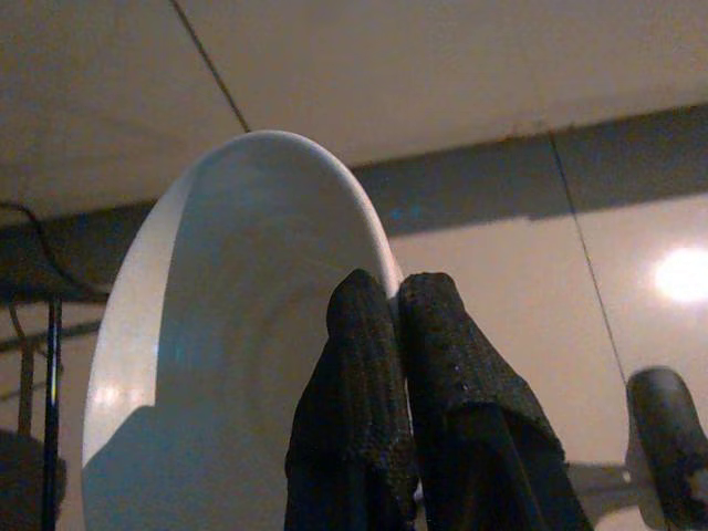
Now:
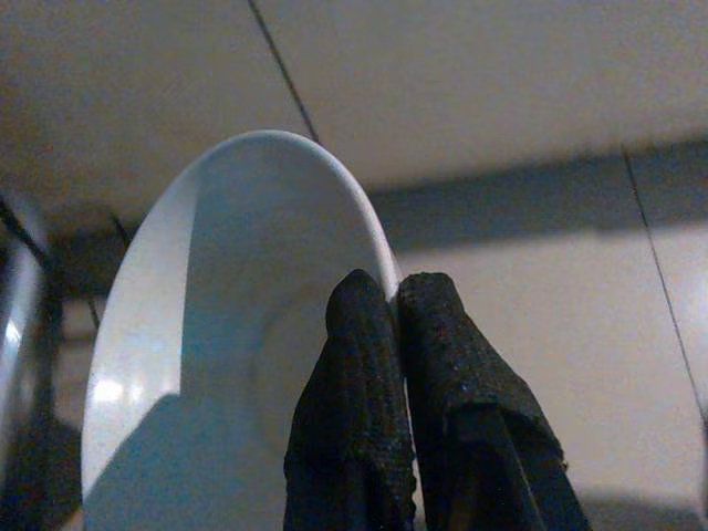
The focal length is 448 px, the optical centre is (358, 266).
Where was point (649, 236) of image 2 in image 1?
[576, 219]
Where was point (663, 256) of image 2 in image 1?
[589, 238]
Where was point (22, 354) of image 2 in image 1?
out of view
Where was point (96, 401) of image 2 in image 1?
moved
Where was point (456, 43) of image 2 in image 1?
[377, 19]
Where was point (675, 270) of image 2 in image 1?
[600, 250]
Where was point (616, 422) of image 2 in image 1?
[549, 400]
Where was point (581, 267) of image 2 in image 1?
[513, 250]
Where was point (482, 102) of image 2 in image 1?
[409, 83]
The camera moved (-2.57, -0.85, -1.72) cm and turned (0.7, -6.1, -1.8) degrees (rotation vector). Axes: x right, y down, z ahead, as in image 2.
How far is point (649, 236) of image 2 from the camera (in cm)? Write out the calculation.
Same point in image 1: (576, 219)
Lens distortion: small
Corrected for the turn = (576, 219) rotated by (-0.7, 6.1, 1.8) degrees = (640, 230)
Parallax in x = 640 - 649 = -9 px, too small to triangulate
Estimated depth ≈ 63.0 cm
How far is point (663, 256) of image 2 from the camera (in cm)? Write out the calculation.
Same point in image 1: (589, 238)
Lens distortion: small
Corrected for the turn = (589, 238) rotated by (-0.7, 6.1, 1.8) degrees = (654, 250)
Parallax in x = 654 - 663 = -9 px, too small to triangulate
Estimated depth ≈ 62.0 cm
